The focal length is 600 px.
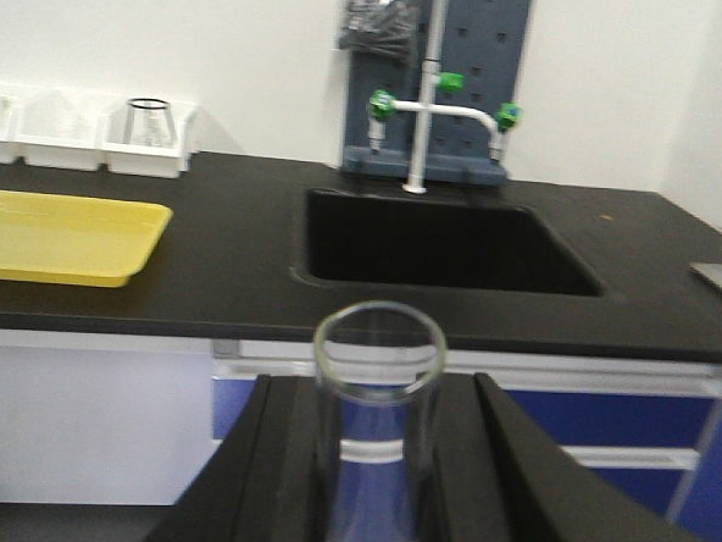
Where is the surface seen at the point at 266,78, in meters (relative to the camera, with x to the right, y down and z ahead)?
(-0.217, -0.443, 1.383)

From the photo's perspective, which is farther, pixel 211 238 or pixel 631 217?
pixel 631 217

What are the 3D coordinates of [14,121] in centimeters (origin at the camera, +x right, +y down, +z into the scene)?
(-66.8, -28.9, 117.6)

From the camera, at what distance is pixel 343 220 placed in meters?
1.318

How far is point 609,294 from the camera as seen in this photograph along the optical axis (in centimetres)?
100.8

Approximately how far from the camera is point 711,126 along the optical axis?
1.402m

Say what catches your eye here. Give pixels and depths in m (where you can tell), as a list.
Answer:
- yellow tray [65,233]: 0.963 m
- glass beaker [151,120]

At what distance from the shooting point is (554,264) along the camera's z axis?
1.191 m

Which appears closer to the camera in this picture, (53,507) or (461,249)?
(53,507)

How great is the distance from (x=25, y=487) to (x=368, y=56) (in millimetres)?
1055

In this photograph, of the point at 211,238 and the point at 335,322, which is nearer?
the point at 335,322

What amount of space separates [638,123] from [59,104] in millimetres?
1376

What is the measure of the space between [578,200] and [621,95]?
287 mm

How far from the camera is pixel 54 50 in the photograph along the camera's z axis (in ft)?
4.321

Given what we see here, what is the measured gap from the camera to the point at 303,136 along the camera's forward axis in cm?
145.0

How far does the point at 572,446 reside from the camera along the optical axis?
96.9 centimetres

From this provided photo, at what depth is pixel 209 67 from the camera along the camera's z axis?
1.361 m

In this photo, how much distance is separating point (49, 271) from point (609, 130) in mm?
1303
